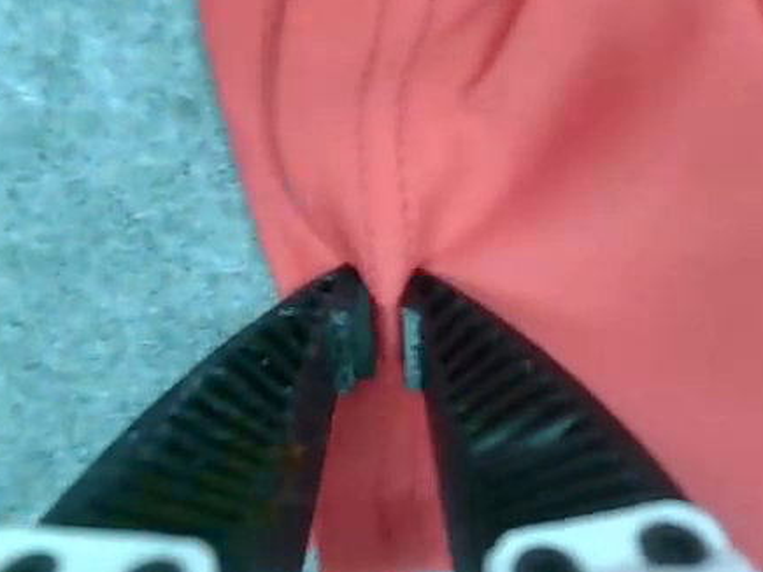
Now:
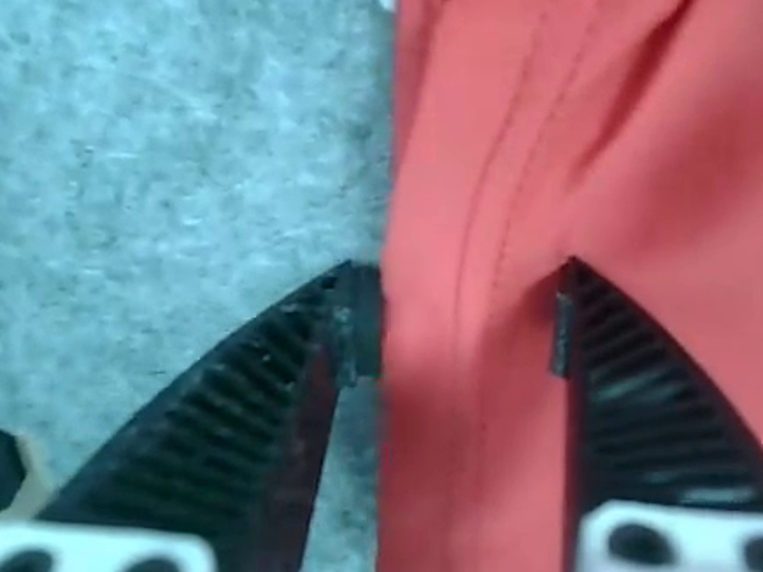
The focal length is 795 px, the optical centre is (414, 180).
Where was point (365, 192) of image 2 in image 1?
[207, 167]
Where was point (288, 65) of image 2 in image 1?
[107, 43]
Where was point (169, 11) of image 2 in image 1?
out of view
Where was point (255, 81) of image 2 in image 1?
[77, 61]
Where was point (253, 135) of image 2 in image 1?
[85, 117]
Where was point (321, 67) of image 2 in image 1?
[140, 42]
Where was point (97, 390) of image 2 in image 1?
out of view
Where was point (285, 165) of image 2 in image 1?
[121, 146]
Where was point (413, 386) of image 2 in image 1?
hidden
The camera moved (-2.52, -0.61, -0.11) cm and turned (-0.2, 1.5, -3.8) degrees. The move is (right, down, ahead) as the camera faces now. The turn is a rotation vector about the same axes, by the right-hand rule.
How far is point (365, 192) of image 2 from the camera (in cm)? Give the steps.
Match in image 1: (207, 167)
Lens distortion: small
Without the rotation = (207, 167) rotated by (0.2, -1.5, 3.8) degrees = (186, 150)
Shift in x = 186 − 365 = -179 px
Pixels from centre = 186 − 414 = -228 px
Depth = (focal length × move right − pixels from centre × move ahead) ÷ shift = (795 × (-2.52) − (-228) × (-0.11)) ÷ (-179) = (-2003.4 − 25.08) ÷ (-179) = -2028.48 ÷ (-179) = 11.3 cm
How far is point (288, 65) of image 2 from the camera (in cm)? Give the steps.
Match in image 1: (107, 43)
Lens distortion: small
Without the rotation = (107, 43) rotated by (0.2, -1.5, 3.8) degrees = (93, 18)
Shift in x = 93 − 288 = -195 px
Pixels from centre = 93 − 414 = -321 px
Depth = (focal length × move right − pixels from centre × move ahead) ÷ shift = (795 × (-2.52) − (-321) × (-0.11)) ÷ (-195) = (-2003.4 − 35.31) ÷ (-195) = -2038.71 ÷ (-195) = 10.5 cm
